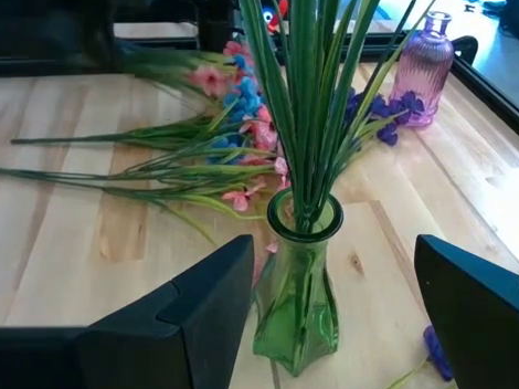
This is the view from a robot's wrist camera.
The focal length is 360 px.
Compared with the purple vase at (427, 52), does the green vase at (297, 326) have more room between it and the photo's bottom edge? no
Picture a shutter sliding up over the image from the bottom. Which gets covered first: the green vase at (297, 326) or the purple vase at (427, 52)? the green vase
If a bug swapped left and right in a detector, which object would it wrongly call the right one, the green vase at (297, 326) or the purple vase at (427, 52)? the green vase
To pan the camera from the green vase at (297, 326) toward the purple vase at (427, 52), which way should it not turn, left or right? left
